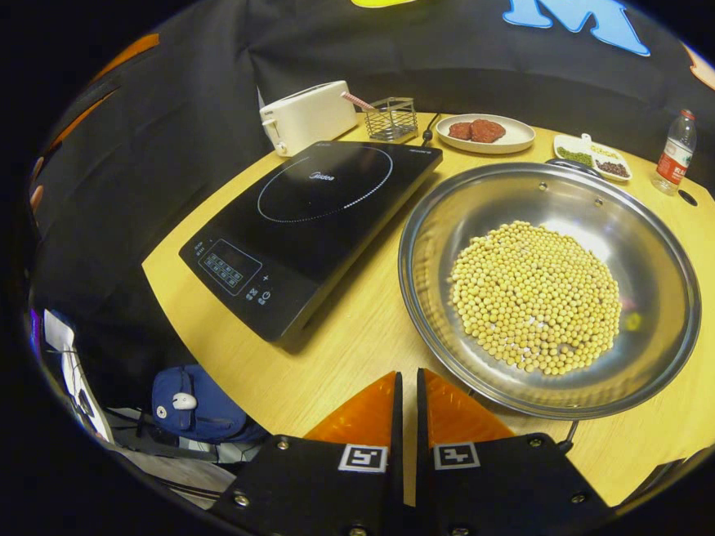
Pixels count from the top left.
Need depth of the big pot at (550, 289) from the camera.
18.4 centimetres.
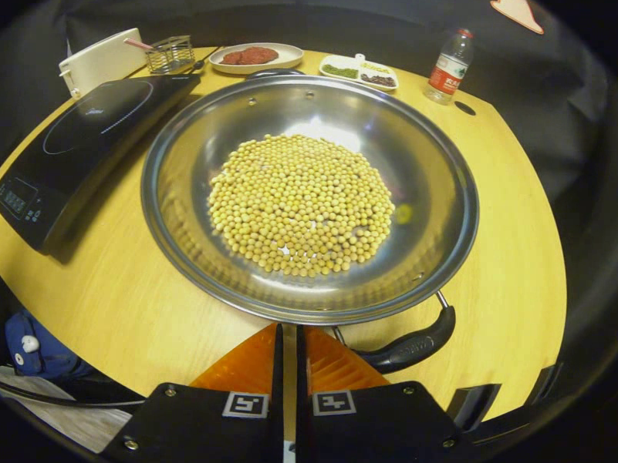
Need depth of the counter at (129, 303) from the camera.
16.2 centimetres.
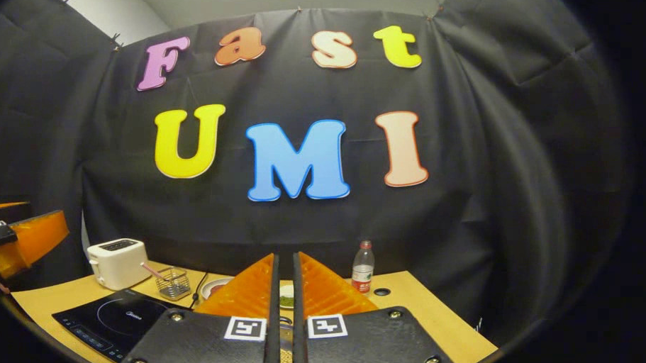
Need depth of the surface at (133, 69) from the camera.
66.1 centimetres.
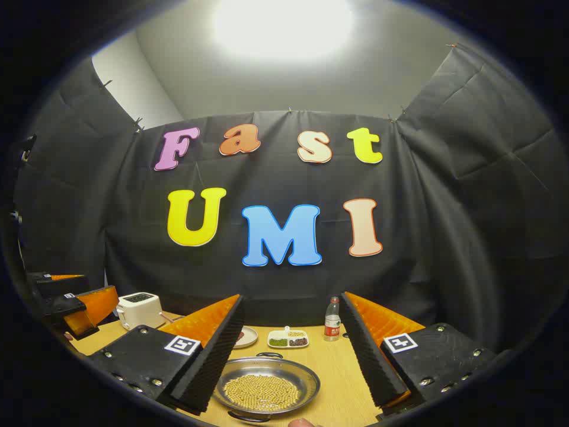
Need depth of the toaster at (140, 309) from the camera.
48.1 centimetres.
